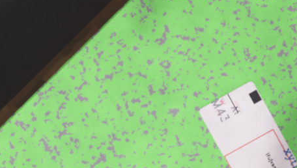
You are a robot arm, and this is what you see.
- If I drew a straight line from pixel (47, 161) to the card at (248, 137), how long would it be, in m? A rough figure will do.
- roughly 0.18 metres
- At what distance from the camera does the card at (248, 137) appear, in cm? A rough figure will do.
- roughly 26 centimetres
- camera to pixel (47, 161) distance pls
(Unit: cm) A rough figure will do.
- roughly 25 centimetres
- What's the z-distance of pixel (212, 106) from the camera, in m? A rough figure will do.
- roughly 0.26 metres
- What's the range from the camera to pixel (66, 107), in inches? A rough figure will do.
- roughly 10 inches
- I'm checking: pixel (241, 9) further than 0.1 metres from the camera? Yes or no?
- yes
